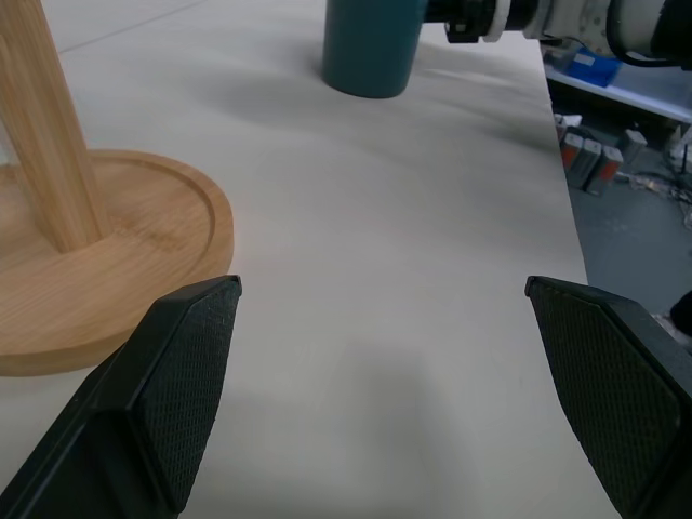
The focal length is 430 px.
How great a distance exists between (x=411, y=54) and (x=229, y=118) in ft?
0.506

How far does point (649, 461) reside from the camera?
6.1 centimetres

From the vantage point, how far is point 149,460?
0.198 feet

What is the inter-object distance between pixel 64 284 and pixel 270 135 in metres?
0.159

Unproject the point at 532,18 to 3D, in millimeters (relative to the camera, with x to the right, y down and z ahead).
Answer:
(161, -210, 365)

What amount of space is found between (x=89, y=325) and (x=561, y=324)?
142 millimetres

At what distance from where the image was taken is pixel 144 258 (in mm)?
168

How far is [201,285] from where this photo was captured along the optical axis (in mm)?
88

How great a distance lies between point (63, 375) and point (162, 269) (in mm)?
49

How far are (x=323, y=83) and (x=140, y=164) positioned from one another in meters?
0.190

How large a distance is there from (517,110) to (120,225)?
0.331m

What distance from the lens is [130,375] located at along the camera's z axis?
0.198ft

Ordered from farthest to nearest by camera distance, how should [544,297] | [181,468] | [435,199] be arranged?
[435,199] → [544,297] → [181,468]

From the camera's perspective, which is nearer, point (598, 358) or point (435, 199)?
point (598, 358)

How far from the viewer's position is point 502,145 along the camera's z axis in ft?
1.035

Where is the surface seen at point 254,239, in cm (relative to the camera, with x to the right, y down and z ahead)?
(-4.3, -1.0, 20.1)

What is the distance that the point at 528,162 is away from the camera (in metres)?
0.303

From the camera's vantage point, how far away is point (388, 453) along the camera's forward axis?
132 mm

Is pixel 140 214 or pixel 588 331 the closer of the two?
pixel 588 331

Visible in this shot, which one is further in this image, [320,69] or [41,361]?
[320,69]

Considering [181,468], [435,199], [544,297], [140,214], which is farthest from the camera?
[435,199]

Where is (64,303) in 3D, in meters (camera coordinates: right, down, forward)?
(-0.099, 0.015, 0.148)

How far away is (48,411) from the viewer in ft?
0.425
